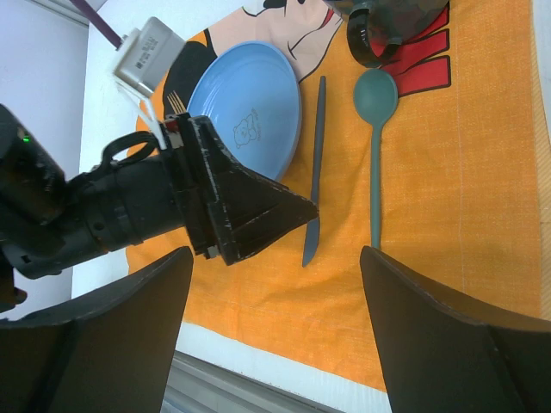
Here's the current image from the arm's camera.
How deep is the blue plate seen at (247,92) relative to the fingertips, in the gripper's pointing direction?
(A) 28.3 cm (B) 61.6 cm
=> (A) 28.3 cm
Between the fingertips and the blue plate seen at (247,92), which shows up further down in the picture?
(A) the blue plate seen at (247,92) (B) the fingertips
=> (B) the fingertips
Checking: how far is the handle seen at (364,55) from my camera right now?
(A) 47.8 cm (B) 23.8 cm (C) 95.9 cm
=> (B) 23.8 cm
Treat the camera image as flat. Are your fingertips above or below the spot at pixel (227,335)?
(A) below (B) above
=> (B) above
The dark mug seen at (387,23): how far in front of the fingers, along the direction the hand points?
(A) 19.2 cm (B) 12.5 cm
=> (A) 19.2 cm
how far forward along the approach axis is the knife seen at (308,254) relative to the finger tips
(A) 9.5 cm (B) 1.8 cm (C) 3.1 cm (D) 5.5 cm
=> (A) 9.5 cm
